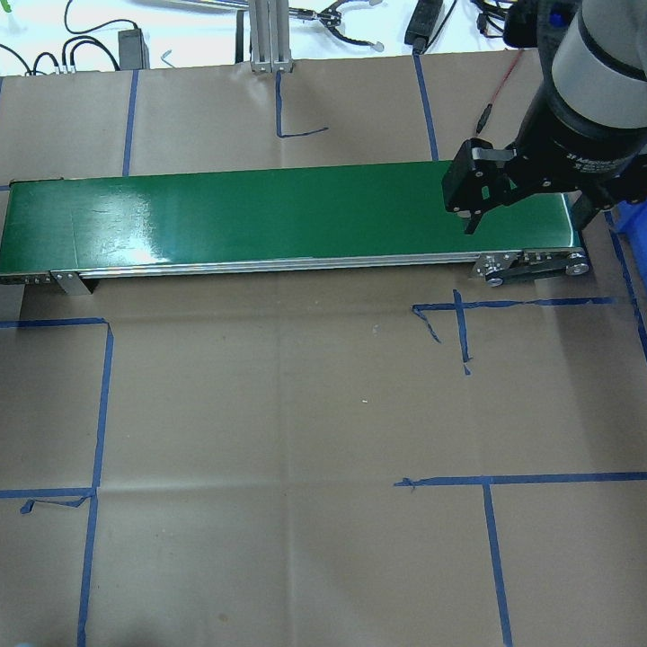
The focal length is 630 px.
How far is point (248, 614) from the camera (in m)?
0.731
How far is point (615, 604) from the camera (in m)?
0.714
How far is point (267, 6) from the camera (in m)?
0.952
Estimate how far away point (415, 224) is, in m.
0.857
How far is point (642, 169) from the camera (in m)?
0.448
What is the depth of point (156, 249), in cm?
86.1
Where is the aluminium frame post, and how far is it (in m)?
(269, 20), 0.974 m
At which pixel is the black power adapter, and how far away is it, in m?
(134, 55), 1.204 m
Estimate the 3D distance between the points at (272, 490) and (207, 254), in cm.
32.1
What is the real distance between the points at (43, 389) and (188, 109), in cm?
51.7
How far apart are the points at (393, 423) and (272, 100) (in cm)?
57.4
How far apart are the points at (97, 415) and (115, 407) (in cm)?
2.5
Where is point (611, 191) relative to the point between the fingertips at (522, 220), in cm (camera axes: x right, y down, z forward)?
4.8, -1.4, -5.1
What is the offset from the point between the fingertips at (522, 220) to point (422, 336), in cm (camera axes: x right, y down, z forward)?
-0.6, 10.6, 32.3
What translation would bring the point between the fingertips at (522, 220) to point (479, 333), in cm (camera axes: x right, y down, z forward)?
7.1, 10.2, 32.3
